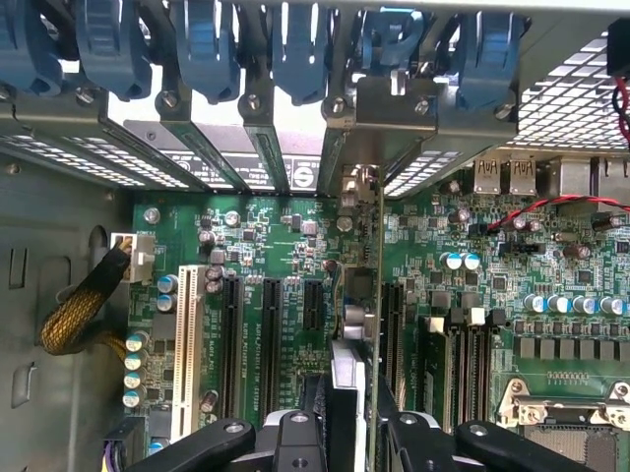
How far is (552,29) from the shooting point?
8.3 centimetres

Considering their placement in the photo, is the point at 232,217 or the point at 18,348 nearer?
the point at 18,348

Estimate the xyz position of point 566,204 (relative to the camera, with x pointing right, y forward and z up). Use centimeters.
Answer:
(12.8, 19.4, 1.9)

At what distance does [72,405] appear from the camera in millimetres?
167

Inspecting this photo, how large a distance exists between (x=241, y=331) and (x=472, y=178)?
0.458ft

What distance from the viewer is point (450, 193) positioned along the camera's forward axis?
0.655ft

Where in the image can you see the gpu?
(346, 378)

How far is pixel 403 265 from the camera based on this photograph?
20.4cm

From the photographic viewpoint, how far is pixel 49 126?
9.7 cm

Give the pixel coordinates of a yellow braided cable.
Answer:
[80,315]

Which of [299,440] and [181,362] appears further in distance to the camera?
[181,362]

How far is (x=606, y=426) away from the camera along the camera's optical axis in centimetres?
20.1

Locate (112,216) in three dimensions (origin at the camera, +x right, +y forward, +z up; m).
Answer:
(-0.102, 0.194, 0.012)

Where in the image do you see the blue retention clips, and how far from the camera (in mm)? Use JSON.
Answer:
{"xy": [296, 50], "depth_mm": 80}

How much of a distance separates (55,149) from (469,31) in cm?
12.2

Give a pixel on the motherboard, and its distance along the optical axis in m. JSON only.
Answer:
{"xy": [277, 247], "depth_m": 0.203}

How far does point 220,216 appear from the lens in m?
0.20

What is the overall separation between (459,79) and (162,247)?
0.17 metres

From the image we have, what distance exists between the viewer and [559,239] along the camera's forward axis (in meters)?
0.20

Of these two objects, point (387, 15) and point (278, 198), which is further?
point (278, 198)
